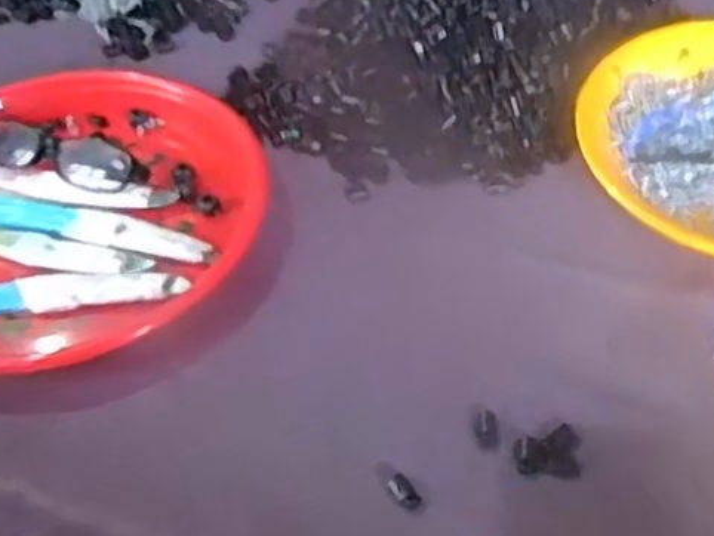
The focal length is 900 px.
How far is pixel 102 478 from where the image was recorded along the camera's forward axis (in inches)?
20.55

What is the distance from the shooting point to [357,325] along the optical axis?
58.1 centimetres

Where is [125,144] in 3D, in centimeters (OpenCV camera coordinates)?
(-16.4, -9.0, 69.8)

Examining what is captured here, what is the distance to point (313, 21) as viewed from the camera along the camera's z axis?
764mm

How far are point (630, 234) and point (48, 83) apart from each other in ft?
1.424

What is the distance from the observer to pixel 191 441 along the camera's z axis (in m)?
0.532

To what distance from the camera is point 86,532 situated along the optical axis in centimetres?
51.3

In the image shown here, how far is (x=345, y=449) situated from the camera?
1.691 ft

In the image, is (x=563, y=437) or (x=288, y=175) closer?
(x=563, y=437)

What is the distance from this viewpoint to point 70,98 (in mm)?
714

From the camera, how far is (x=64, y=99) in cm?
71.4

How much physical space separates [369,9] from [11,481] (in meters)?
0.427

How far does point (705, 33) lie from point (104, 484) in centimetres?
52.8

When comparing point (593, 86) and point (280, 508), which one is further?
point (593, 86)

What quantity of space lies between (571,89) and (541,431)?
0.960 ft

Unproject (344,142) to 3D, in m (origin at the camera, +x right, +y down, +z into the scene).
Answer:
(-0.007, -0.092, 0.674)

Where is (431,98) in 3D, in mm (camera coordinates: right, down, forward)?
(58, -128, 683)

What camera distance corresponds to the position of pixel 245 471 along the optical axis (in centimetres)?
52.3

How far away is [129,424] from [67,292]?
0.107 meters

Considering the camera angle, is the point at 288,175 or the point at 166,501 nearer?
the point at 166,501

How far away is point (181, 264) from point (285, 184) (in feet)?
0.316
